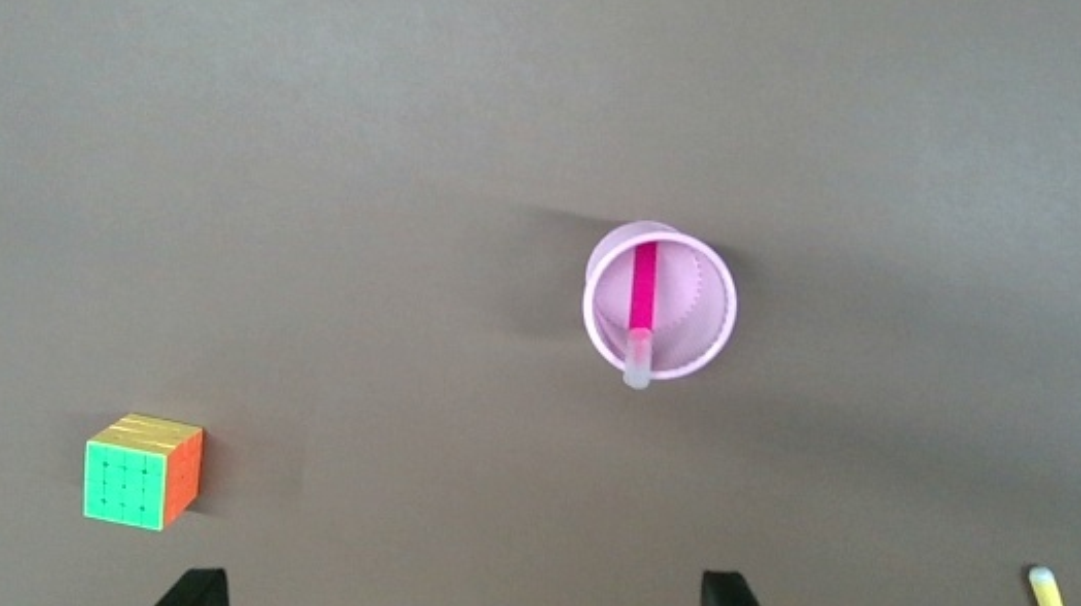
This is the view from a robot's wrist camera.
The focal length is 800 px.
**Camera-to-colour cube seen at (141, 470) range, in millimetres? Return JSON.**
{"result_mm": 567}

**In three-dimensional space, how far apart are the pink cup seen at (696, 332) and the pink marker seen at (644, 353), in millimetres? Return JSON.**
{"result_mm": 56}

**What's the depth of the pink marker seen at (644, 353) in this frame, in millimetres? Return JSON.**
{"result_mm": 484}

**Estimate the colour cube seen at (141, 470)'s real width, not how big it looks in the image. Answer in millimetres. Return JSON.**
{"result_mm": 80}

